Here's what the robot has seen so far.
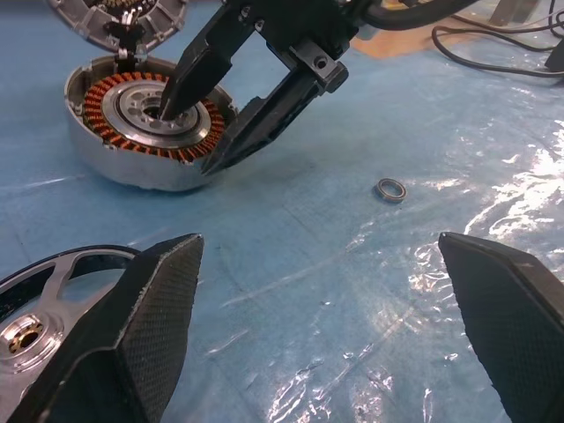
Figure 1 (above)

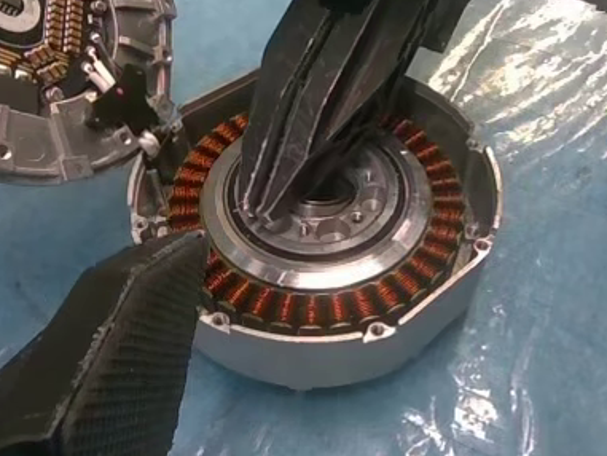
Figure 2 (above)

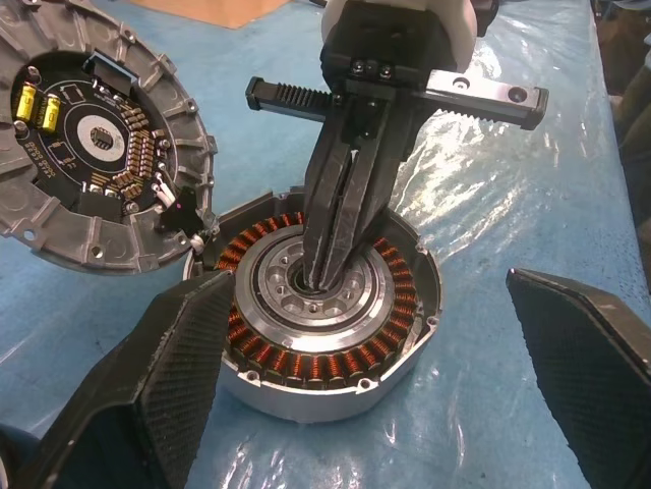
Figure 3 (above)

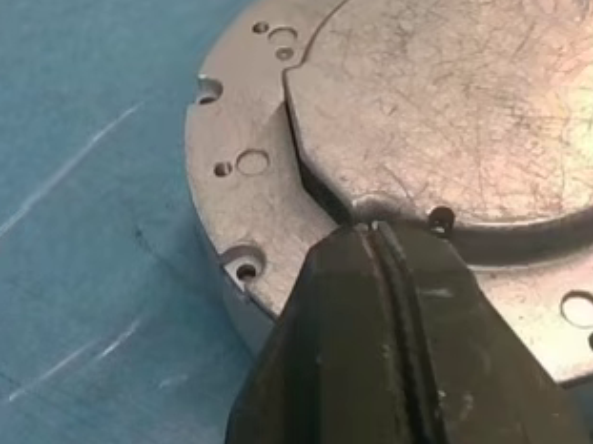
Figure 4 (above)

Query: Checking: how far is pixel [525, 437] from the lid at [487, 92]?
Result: Best guess: 7.0 cm.
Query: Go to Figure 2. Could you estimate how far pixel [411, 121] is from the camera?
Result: That's 17.3 cm.
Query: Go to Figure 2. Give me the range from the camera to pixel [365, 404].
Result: Its depth is about 15.2 cm.
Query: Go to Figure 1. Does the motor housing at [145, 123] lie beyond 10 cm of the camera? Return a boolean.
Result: true
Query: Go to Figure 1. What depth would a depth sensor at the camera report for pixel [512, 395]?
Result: Somewhere near 6.9 cm.
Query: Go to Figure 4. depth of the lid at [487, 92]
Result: Estimated at 12.0 cm.
